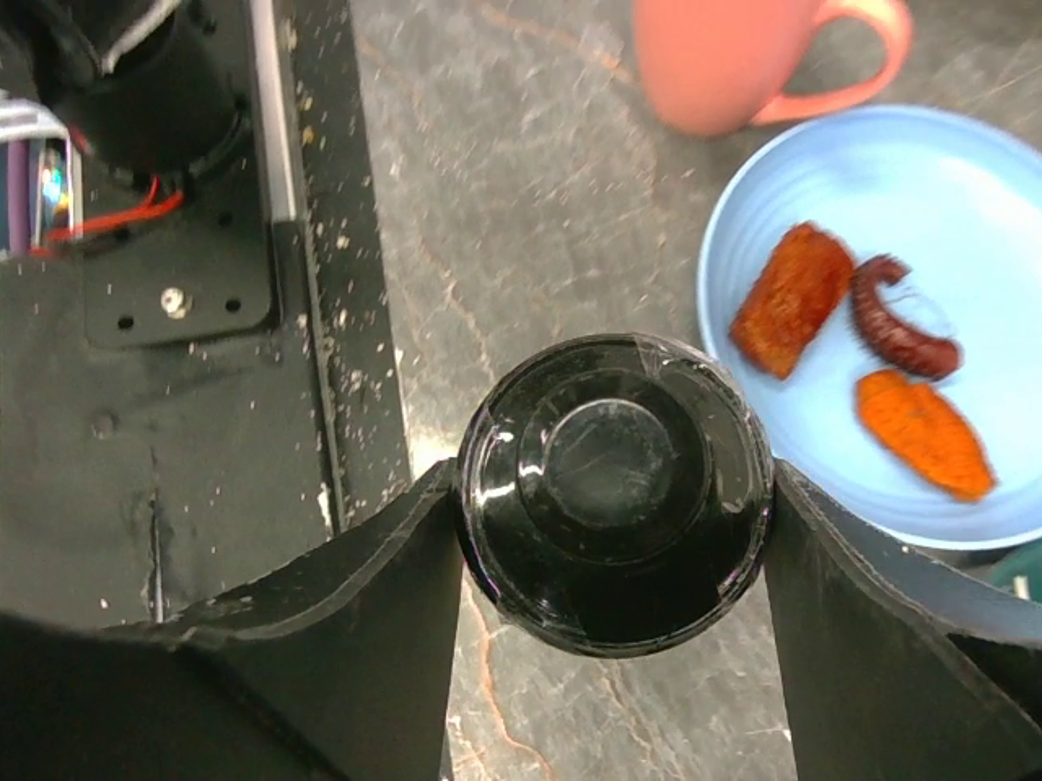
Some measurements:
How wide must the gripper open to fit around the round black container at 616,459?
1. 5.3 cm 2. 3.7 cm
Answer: 1
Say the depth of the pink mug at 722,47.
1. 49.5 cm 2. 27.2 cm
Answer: 2
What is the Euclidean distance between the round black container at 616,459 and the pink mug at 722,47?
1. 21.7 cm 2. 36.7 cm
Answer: 1
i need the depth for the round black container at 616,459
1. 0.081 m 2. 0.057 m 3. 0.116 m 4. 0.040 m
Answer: 3
